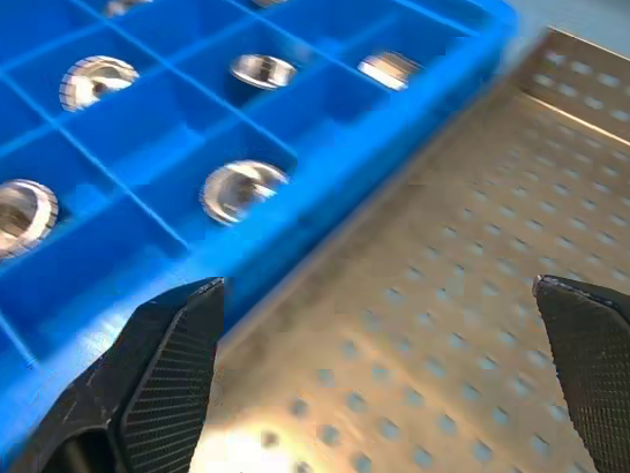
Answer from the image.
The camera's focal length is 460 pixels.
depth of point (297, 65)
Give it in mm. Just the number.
245
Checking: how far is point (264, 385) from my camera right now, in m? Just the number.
0.18
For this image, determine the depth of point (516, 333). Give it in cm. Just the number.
20
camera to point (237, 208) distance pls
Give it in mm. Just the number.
198
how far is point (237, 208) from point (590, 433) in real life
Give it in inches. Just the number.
6
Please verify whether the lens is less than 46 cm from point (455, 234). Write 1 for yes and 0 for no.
1
